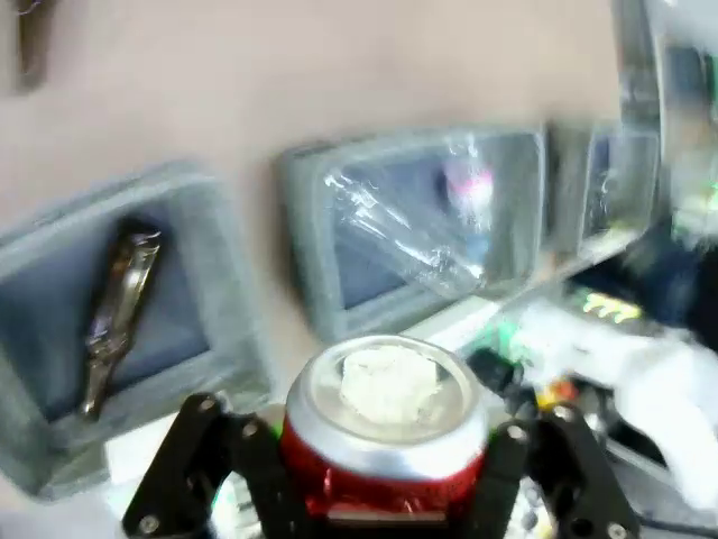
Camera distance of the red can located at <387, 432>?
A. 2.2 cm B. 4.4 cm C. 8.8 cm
C
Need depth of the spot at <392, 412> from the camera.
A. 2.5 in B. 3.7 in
B
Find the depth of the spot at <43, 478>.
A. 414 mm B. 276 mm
B
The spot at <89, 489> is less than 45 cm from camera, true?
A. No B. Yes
B
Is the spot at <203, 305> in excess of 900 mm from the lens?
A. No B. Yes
A
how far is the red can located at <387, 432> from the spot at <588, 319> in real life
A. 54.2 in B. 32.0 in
B
